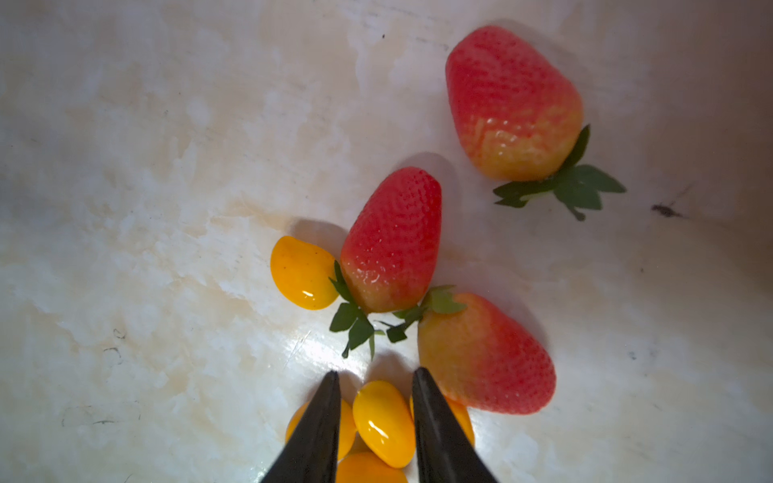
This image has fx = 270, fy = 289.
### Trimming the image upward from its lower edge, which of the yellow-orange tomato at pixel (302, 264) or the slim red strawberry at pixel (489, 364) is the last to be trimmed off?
the yellow-orange tomato

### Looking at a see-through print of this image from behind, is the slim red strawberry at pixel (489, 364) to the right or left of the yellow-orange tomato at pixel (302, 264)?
left

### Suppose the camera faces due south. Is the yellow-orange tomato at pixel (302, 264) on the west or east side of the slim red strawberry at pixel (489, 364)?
east

